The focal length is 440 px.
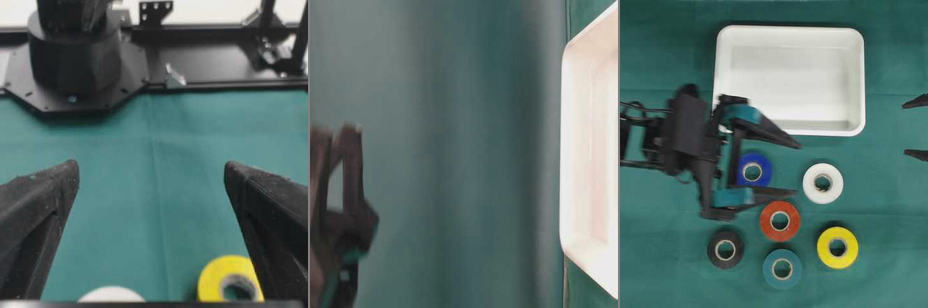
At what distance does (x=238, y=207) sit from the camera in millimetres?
156

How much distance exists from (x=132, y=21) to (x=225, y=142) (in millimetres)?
351

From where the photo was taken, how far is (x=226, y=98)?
2.123 ft

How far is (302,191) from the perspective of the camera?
0.120 meters

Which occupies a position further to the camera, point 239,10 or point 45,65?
point 239,10

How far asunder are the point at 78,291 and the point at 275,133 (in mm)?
334

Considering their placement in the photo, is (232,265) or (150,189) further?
(150,189)

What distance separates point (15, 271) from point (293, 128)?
0.538 metres

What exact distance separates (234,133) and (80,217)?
23.9cm

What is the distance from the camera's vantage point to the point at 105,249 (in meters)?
0.457

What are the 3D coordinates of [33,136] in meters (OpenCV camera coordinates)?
(-0.156, -0.024, 0.574)

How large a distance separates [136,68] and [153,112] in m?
0.085

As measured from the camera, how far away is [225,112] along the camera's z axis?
2.053 ft

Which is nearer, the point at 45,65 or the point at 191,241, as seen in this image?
the point at 191,241

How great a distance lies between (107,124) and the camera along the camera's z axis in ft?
1.957

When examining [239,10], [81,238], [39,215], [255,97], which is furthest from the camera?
[239,10]

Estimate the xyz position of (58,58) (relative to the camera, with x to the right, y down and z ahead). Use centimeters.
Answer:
(-12.4, -12.5, 57.6)

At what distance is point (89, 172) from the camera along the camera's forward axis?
1.745 feet

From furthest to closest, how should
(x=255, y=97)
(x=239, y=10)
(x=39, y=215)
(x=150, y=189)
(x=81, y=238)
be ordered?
(x=239, y=10) → (x=255, y=97) → (x=150, y=189) → (x=81, y=238) → (x=39, y=215)

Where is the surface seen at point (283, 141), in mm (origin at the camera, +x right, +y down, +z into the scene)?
(172, -17, 589)

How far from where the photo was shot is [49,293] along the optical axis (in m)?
0.419

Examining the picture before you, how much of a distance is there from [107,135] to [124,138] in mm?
23

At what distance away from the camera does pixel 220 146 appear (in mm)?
576
